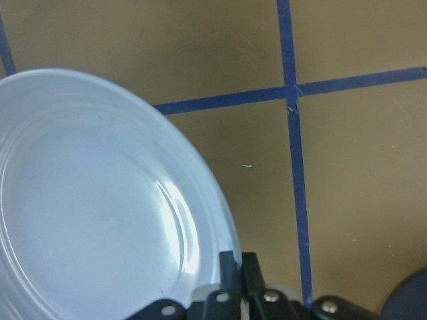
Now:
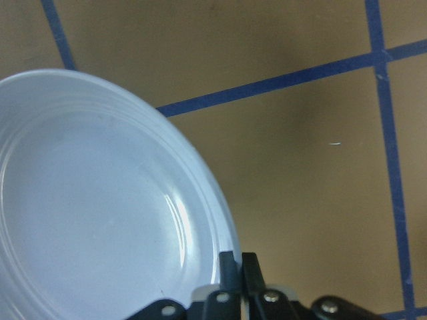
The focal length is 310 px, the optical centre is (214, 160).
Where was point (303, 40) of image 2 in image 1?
[223, 67]
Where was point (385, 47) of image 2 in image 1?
[297, 83]
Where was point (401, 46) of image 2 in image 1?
[312, 83]
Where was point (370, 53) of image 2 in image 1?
[283, 86]
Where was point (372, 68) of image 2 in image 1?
[284, 100]
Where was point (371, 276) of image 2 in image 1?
hidden
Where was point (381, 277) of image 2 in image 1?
hidden
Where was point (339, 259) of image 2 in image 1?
hidden
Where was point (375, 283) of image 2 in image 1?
hidden
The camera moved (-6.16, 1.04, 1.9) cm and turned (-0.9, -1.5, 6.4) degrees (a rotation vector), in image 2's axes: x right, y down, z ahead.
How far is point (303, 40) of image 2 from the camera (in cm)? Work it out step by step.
Match in image 1: (223, 67)
Lens distortion: small
Without the rotation = (223, 67) rotated by (0.9, 1.5, -6.4) degrees = (220, 61)
Parallax in x = 220 - 303 = -83 px
Pixels from centre = 220 - 214 = 6 px
Depth = (focal length * move right - pixels from centre * move ahead) / parallax = (310 * (-6.16) - 6 * 1.9) / (-83) = (-1909.6 - 11.4) / (-83) = -1921 / (-83) = 23.1 cm
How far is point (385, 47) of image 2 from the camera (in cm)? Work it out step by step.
Match in image 1: (297, 83)
Lens distortion: small
Without the rotation = (297, 83) rotated by (0.9, 1.5, -6.4) degrees = (297, 68)
Parallax in x = 297 - 385 = -88 px
Pixels from centre = 297 - 214 = 83 px
Depth = (focal length * move right - pixels from centre * move ahead) / parallax = (310 * (-6.16) - 83 * 1.9) / (-88) = (-1909.6 - 157.7) / (-88) = -2067.3 / (-88) = 23.5 cm
